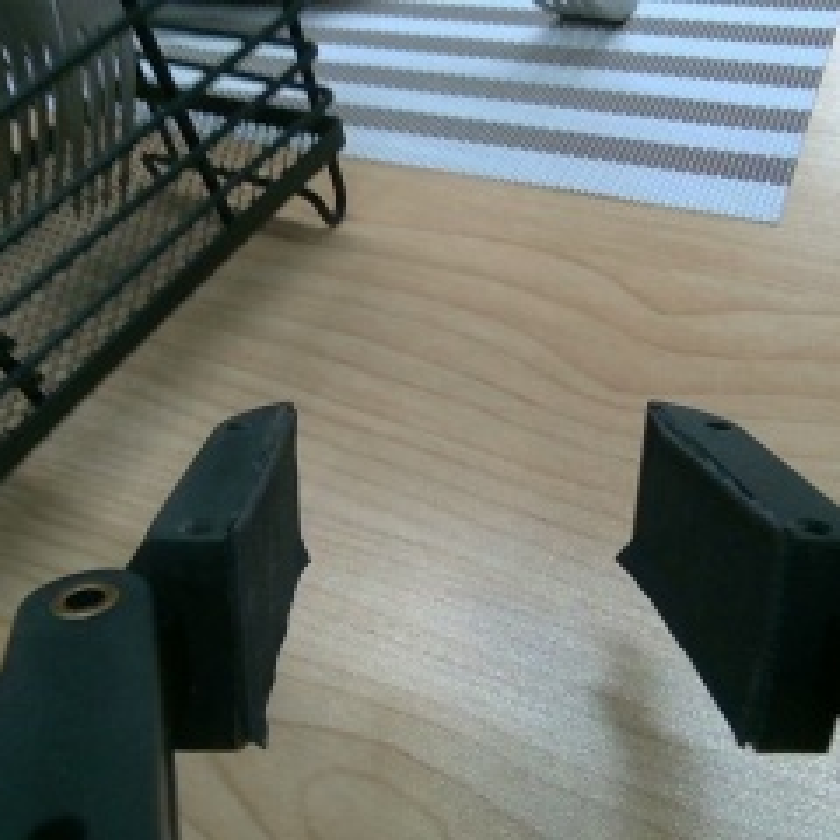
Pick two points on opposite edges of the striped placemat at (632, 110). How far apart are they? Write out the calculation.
True size ≈ 13.6 cm
Endpoints: (341, 110), (810, 110)
Apparent size = 810 - 341 = 469 px
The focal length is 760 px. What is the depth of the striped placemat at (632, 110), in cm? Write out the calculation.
Distance from the camera = focal length * true size / apparent size = 760 * 13.6 / 469 = 22.0 cm
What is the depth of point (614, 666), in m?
0.126
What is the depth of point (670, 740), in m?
0.118
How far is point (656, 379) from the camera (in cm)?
16.0
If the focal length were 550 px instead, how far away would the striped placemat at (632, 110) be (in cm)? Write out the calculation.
Distance from the camera = focal length * true size / apparent size = 550 * 13.6 / 469 = 15.9 cm
